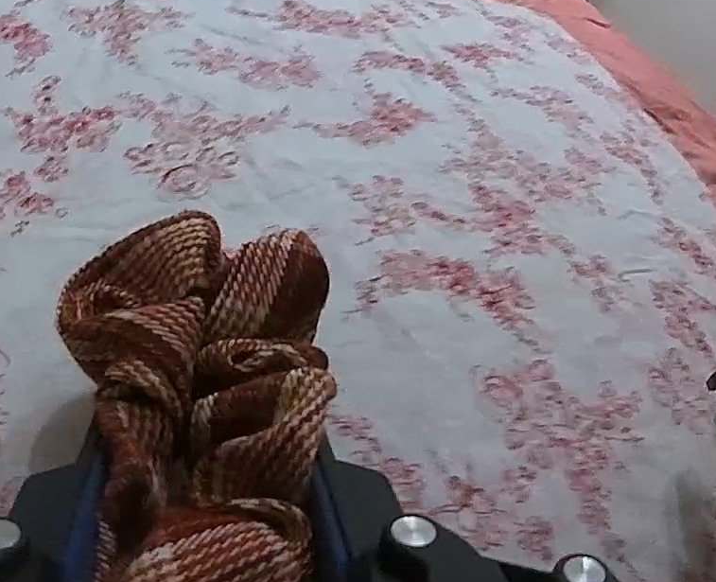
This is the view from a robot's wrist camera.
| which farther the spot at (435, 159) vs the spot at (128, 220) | the spot at (435, 159) |
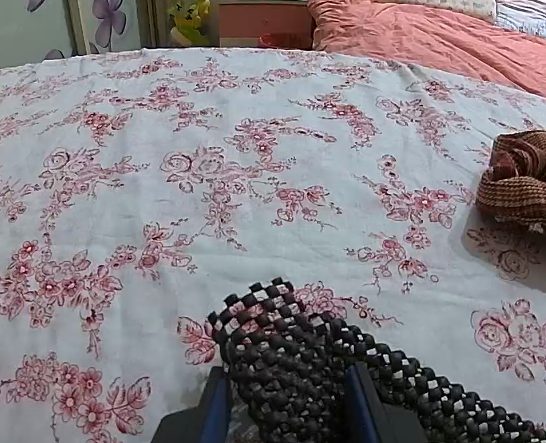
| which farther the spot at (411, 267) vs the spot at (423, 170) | the spot at (423, 170) |
